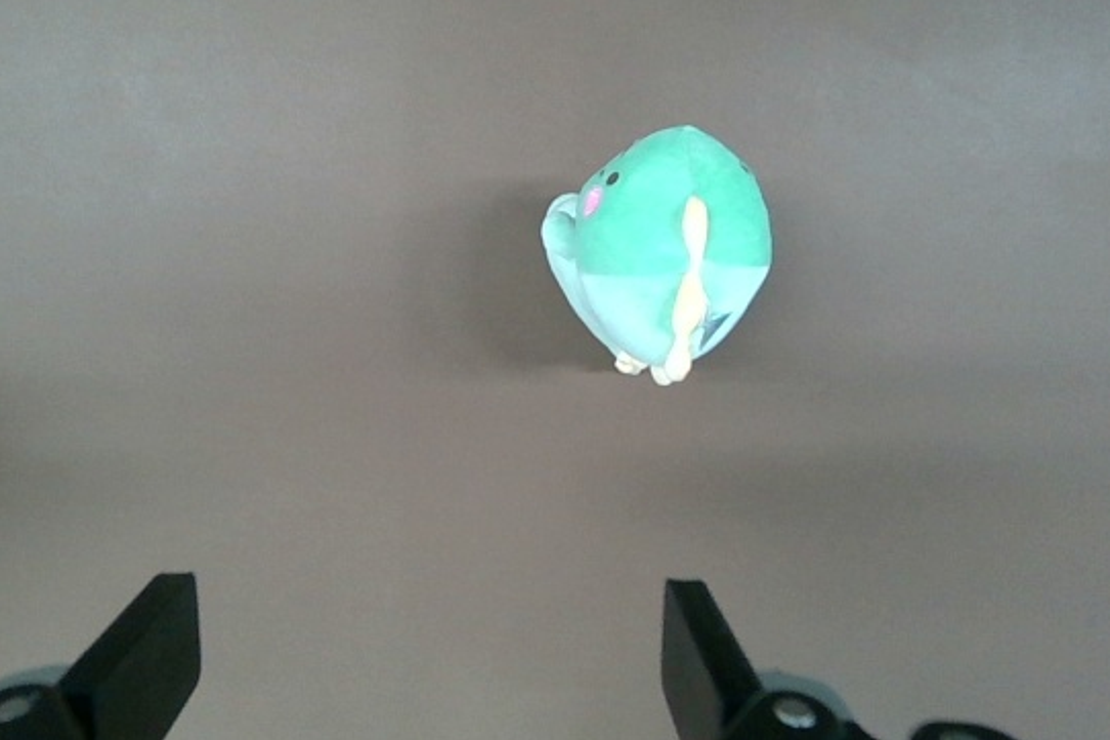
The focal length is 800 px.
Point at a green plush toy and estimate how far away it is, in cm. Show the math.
Position in the image: (660, 249)
Opposite edges: (608, 164), (728, 332)
Span in the image = sqrt((728 - 608)**2 + (332 - 164)**2) = 206 px
Physical span ~ 10.7 cm
Depth = focal length * physical span / span in the image = 800 * 10.7 / 206 = 41.6 cm
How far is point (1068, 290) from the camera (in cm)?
56.5
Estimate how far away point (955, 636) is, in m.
0.599
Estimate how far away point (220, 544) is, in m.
0.606
